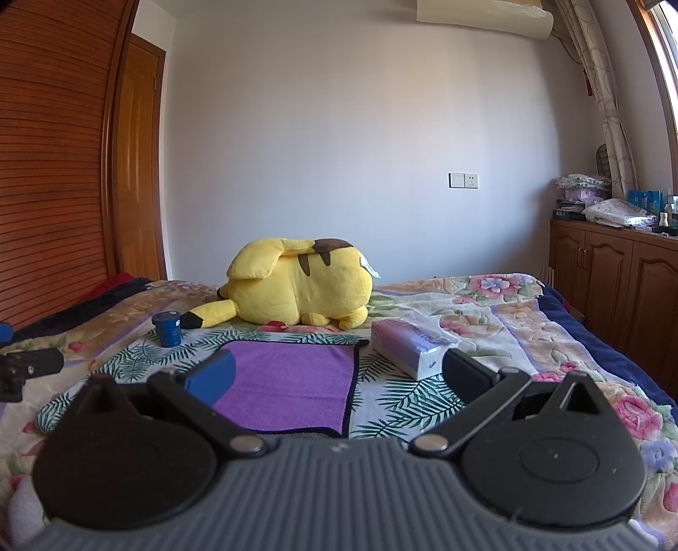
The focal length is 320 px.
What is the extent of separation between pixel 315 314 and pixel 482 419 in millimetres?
715

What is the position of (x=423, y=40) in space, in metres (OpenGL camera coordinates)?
(0.489, 1.407, -1.411)

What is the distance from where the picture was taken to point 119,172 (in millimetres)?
1385

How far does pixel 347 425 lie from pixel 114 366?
18.33 inches

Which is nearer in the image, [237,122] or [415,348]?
[415,348]

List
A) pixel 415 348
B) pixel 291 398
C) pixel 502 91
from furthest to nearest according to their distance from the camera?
1. pixel 502 91
2. pixel 415 348
3. pixel 291 398

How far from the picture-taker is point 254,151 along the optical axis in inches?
66.78

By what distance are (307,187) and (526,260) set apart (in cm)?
134.7

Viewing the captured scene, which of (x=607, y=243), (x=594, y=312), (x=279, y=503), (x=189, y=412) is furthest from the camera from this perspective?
(x=594, y=312)

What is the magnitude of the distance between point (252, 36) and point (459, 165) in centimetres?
153.3

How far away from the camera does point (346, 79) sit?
5.034 ft

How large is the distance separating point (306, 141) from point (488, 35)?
1356 millimetres

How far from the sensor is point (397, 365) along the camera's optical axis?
1.705 ft

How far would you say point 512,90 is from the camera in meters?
1.407

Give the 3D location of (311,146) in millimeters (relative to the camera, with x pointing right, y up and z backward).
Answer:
(-167, 744, -1653)

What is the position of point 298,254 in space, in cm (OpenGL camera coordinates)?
(-10.9, 6.1, -79.2)

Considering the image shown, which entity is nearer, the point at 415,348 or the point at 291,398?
the point at 291,398

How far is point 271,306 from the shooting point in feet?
2.459

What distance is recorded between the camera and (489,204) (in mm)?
1591

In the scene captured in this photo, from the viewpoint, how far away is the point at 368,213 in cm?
170.1

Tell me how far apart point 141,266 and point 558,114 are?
2735 millimetres

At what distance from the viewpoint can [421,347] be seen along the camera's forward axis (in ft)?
1.544

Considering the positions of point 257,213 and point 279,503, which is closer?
point 279,503
